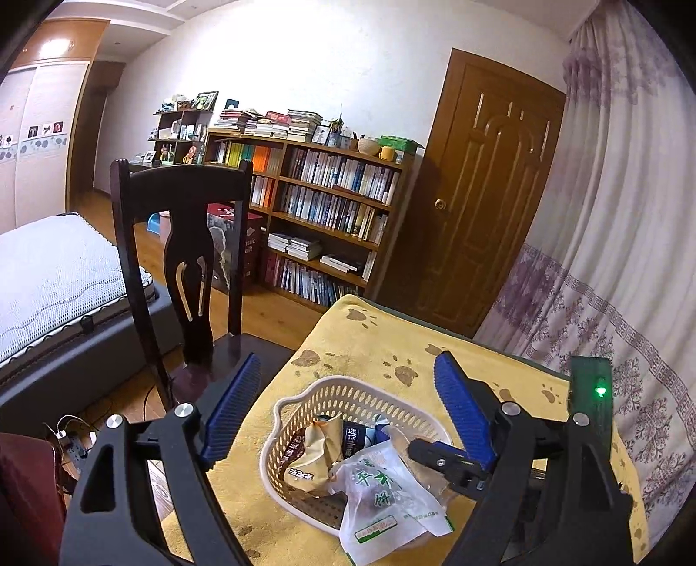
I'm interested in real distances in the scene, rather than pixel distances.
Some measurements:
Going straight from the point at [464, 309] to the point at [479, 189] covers 0.83m.
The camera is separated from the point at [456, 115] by 1.37m.
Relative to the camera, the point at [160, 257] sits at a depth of 1.88m.
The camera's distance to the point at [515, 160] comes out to 1.34m.
